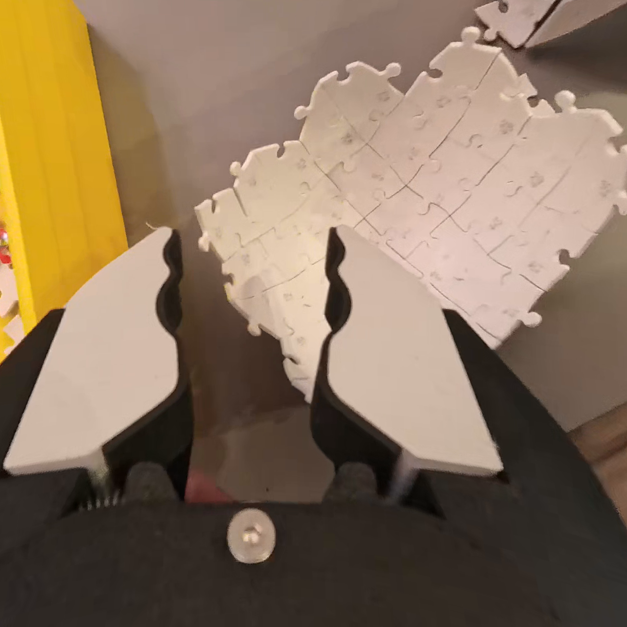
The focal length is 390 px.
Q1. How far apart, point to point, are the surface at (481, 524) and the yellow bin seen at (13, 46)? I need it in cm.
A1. 17.5

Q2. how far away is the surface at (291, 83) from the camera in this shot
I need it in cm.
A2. 19.2

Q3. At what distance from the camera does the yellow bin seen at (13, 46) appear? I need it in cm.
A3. 10.7

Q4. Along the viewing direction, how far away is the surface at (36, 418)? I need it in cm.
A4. 6.3

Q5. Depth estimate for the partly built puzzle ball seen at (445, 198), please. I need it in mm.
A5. 163

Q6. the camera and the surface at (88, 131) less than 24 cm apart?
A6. Yes

